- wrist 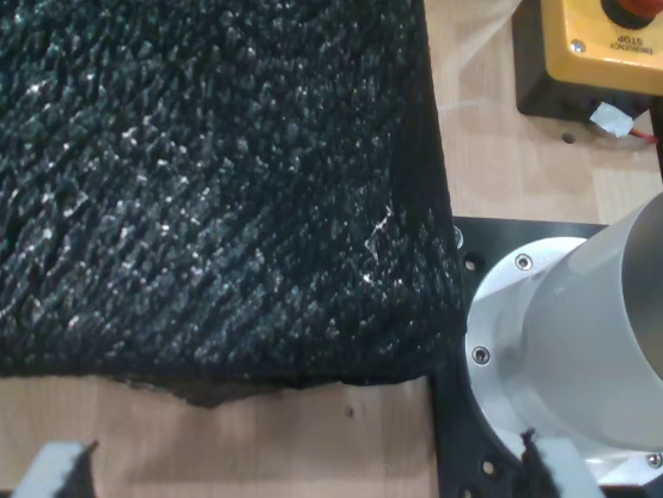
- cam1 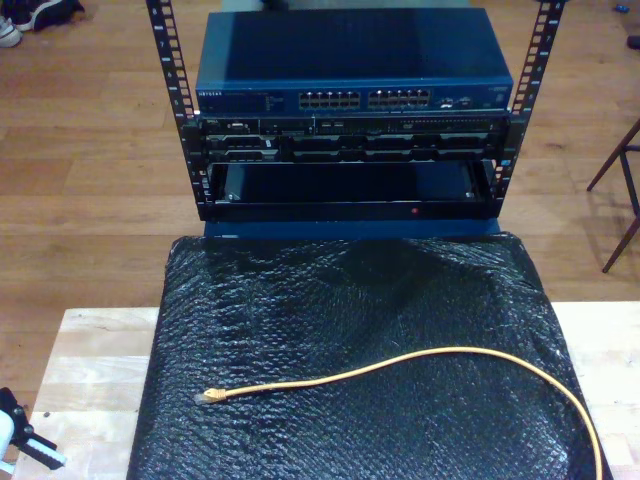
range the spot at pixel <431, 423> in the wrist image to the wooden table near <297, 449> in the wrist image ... 2.5 inches
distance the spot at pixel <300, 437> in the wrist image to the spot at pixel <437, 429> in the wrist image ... 2.5 inches
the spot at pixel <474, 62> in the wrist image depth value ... 16.4 inches
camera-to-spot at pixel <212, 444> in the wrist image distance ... 12.5 inches
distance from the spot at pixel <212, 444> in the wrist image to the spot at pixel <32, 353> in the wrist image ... 4.4 inches
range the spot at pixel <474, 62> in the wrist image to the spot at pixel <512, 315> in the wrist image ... 6.0 inches
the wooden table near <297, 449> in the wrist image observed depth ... 12.8 inches
